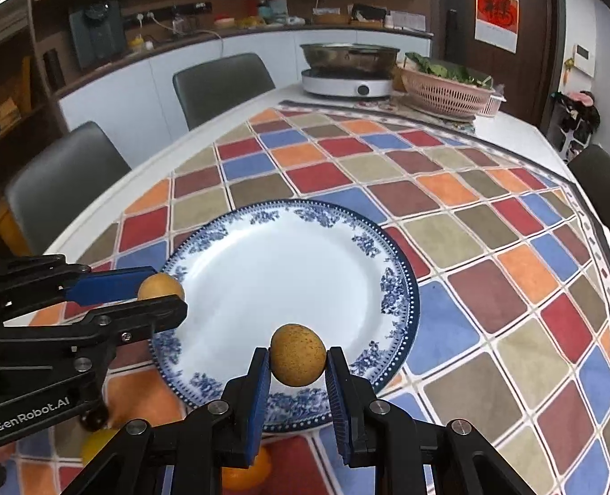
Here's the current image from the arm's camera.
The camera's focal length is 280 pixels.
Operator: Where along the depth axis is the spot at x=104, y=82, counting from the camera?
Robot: ~625 mm.
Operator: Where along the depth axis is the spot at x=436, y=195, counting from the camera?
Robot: ~309 mm.
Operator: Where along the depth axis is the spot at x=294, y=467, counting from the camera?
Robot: ~124 mm.
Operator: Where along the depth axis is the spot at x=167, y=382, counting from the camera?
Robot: ~152 mm.
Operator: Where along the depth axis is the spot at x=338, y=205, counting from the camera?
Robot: ~271 mm.
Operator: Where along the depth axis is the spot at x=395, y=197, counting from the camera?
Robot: ~306 mm.
